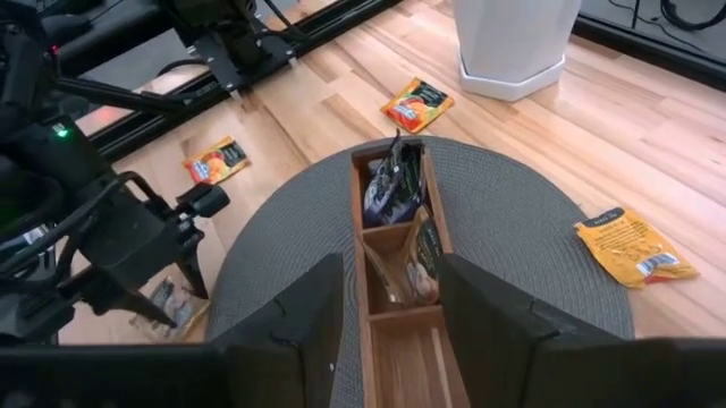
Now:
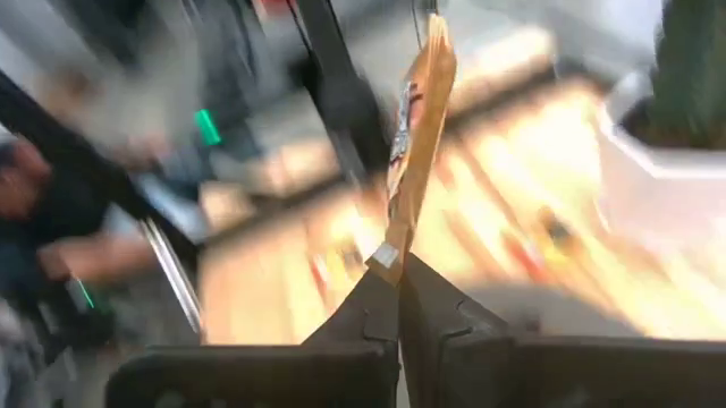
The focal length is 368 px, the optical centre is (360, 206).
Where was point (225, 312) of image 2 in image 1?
hidden
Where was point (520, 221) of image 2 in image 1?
[392, 91]
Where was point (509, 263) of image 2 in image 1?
[385, 124]
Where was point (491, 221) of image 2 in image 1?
[368, 98]
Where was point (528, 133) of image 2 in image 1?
[395, 25]
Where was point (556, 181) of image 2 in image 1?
[422, 57]
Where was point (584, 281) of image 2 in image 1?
[453, 126]
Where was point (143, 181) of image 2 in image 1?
out of view
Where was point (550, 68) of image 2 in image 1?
out of view
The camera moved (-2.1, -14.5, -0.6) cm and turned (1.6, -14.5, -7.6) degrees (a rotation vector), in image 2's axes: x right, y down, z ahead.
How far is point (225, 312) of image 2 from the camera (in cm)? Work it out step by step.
Same point in image 1: hidden, so can't triangulate
Estimated depth ≈ 55.7 cm
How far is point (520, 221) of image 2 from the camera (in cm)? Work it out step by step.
Same point in image 1: (392, 91)
Lens distortion: small
Without the rotation = (392, 91) rotated by (-1.6, 14.5, 7.6) degrees = (505, 107)
Shift in y = 107 − 221 = -114 px
Pixels from centre = 107 − 206 = -99 px
Depth = (focal length × move down − pixels from centre × move ahead) / shift = (368 × (-14.5) − (-99) × (-0.6)) / (-114) = (-5336 − 59.4) / (-114) = -5395.4 / (-114) = 47.3 cm
